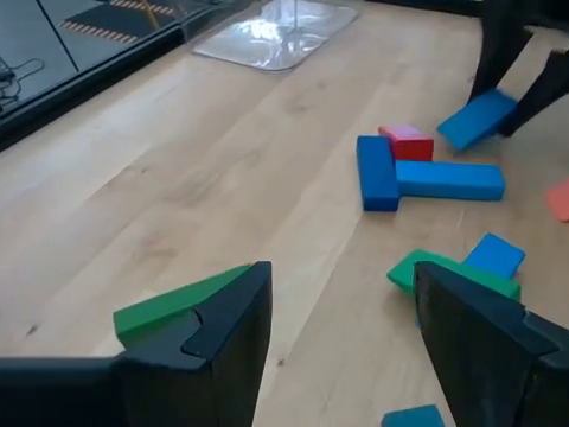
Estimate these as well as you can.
<question>Suppose both were swapped for identical balls at the same spots. Which ball would appear tinier, the blue block at [475, 120] or the green block at [141, 318]?</question>
<answer>The blue block</answer>
<question>Wiping the photo from its left edge toward its right edge, which gets reached sooner, the blue block at [475, 120] or the green block at [141, 318]?</question>
<answer>The green block</answer>
<question>Suppose the green block at [141, 318] is to be moved into the blue block at [475, 120]'s column of the photo. Is the needed shift toward the right?</question>
<answer>Yes</answer>
<question>If the gripper traveled in a straight line from the camera to each object, which trip would be longer, the green block at [141, 318] or the blue block at [475, 120]?</question>
<answer>The blue block</answer>
